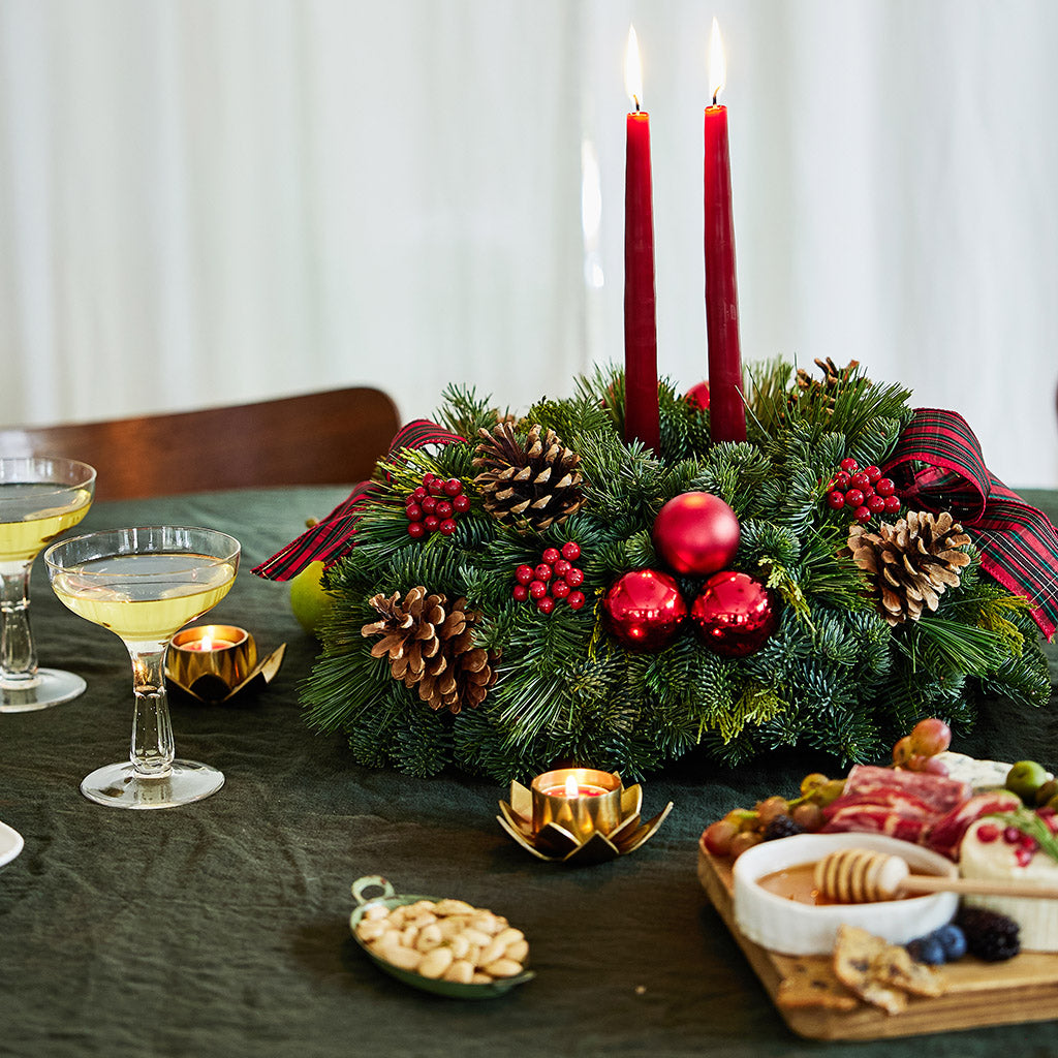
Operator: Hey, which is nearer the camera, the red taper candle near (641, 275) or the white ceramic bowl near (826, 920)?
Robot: white ceramic bowl
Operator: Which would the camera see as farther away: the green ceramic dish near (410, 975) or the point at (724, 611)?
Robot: point at (724, 611)
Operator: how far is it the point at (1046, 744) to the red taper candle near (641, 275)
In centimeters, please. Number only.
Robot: 35
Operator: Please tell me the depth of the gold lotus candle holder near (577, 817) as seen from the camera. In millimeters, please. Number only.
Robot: 992
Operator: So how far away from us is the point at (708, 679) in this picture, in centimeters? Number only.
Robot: 104
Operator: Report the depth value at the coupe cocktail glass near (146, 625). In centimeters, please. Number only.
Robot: 107
